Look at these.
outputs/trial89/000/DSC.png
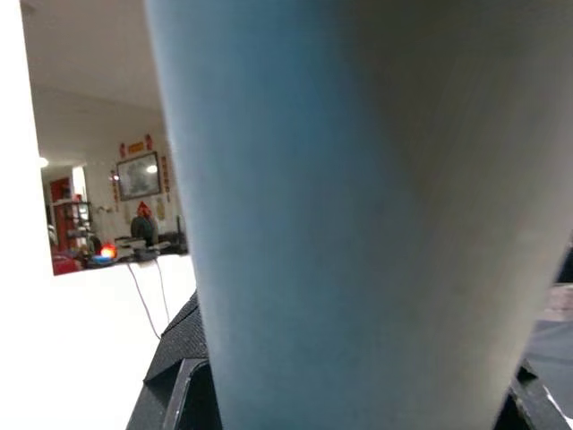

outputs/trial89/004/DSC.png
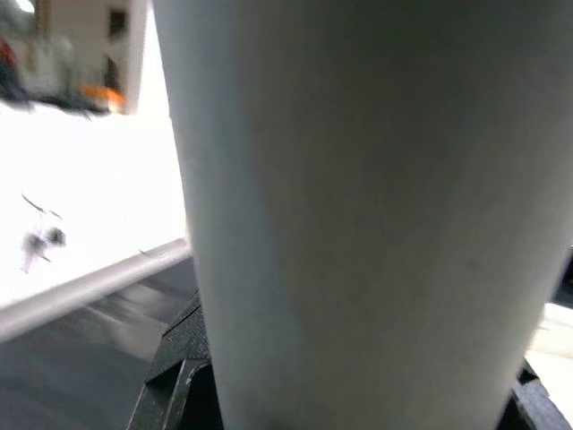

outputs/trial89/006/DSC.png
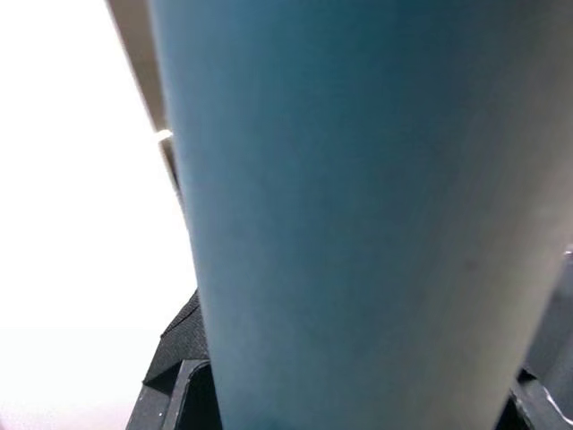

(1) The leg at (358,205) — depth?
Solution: Roughly 0.041 meters.
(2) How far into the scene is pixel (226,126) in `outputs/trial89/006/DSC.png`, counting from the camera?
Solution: About 0.042 meters.
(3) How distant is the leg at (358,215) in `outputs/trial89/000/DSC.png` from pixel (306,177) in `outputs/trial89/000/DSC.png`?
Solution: My estimate is 0.008 meters.
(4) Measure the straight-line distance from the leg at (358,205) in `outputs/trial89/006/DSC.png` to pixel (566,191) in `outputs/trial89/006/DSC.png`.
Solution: Close to 0.026 meters.
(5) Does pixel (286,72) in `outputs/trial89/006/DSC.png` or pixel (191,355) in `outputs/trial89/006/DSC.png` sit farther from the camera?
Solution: Looks like pixel (191,355) in `outputs/trial89/006/DSC.png`.
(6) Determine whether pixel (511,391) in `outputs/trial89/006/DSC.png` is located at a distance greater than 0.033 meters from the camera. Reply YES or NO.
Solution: YES
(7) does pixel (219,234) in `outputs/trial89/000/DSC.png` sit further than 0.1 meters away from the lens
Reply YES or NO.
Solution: NO
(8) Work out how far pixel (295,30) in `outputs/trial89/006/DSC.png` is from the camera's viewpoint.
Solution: 0.036 meters or so.
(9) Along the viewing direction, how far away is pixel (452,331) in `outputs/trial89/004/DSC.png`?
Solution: I'd estimate 0.050 meters.
